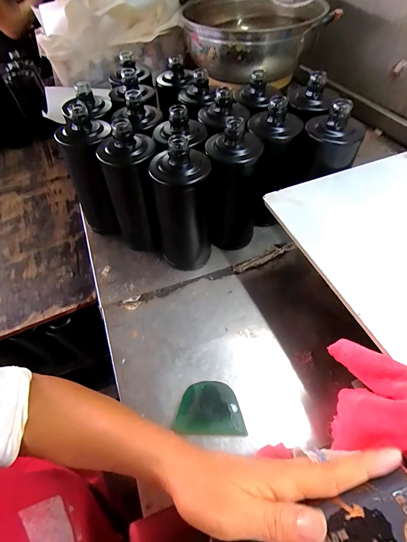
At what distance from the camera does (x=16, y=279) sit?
616 millimetres

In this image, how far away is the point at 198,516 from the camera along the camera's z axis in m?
0.183

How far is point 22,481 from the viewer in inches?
9.65

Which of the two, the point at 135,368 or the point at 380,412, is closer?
the point at 380,412

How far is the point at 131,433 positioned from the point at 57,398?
9.1 centimetres

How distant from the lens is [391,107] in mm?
675

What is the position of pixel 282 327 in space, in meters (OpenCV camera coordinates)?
(0.108, 0.077, 0.398)

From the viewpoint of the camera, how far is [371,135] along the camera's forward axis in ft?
2.344

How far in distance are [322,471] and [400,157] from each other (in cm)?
42.1

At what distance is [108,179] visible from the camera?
407 millimetres

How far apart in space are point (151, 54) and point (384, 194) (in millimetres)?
748

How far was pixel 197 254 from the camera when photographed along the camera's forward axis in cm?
46.3

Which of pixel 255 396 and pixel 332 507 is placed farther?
pixel 255 396

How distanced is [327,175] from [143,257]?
0.304 meters

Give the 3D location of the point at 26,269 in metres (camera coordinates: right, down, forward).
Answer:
(-0.378, -0.003, 0.621)

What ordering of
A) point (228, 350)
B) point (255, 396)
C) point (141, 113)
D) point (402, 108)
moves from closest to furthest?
point (255, 396), point (228, 350), point (141, 113), point (402, 108)

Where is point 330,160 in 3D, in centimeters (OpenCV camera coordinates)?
(17.9, -15.5, 40.7)

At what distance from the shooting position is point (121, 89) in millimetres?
487

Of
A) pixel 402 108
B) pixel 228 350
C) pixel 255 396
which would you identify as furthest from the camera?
pixel 402 108

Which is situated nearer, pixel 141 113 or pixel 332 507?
pixel 332 507

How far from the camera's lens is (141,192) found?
434 millimetres

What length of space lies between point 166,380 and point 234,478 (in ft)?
0.587

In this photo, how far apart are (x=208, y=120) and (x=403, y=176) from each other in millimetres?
283
